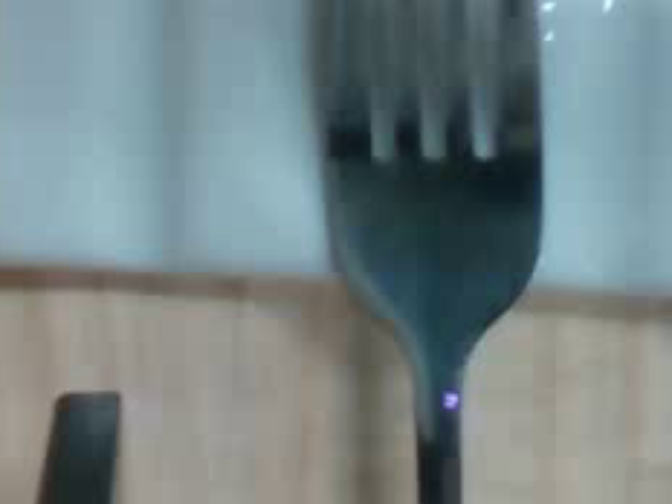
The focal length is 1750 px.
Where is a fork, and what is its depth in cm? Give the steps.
Pixel: (433, 163)
Edge pixels: (337, 265), (537, 259)
Apparent span = √((537 - 337)² + (265 - 259)²) = 200 px
Real span ≈ 2.6 cm
Distance from the camera = focal length × real span / apparent span = 1750 × 2.6 / 200 = 22.8 cm
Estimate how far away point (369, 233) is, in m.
0.230
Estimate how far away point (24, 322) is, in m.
0.255
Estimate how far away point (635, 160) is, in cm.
22.9
